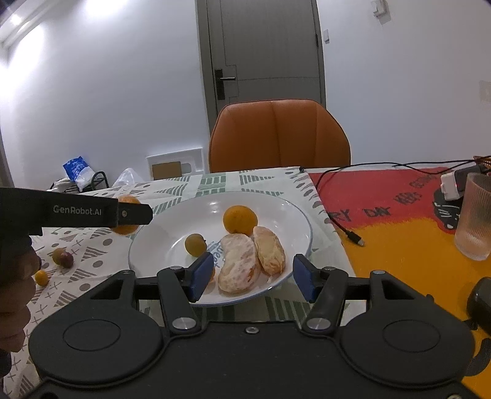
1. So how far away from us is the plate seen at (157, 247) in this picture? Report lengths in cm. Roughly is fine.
approximately 26 centimetres
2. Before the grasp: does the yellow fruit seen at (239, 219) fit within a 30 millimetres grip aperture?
nope
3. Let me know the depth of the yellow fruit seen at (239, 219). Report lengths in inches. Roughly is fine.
approximately 11 inches
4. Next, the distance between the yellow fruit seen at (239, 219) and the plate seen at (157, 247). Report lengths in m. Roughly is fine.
approximately 0.11 metres
